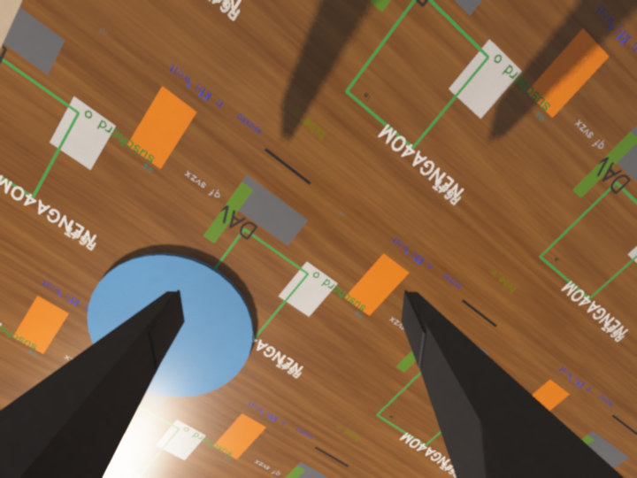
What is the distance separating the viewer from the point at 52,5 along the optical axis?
0.578 feet

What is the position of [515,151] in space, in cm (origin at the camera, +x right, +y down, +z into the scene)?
(10.8, -4.8, 20.1)

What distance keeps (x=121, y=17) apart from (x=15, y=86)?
0.07 metres

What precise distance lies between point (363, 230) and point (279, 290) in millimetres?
64

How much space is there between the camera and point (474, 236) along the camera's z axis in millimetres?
216

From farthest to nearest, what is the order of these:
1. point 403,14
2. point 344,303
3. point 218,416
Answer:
1. point 218,416
2. point 344,303
3. point 403,14

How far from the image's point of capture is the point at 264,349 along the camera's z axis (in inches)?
9.43

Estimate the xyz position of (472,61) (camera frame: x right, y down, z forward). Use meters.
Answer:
(0.079, -0.091, 0.186)

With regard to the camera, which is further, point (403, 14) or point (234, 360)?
point (234, 360)

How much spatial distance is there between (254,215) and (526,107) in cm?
15.9

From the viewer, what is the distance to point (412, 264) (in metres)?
0.22

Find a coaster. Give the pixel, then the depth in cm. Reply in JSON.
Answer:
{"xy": [203, 332], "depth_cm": 23.0}

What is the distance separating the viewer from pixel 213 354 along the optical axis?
0.24 metres

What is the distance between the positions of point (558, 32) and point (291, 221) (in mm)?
167

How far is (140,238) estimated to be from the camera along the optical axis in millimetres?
214

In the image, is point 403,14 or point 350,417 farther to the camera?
point 350,417

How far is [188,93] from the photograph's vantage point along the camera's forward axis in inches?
7.45

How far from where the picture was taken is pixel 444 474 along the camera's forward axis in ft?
0.91
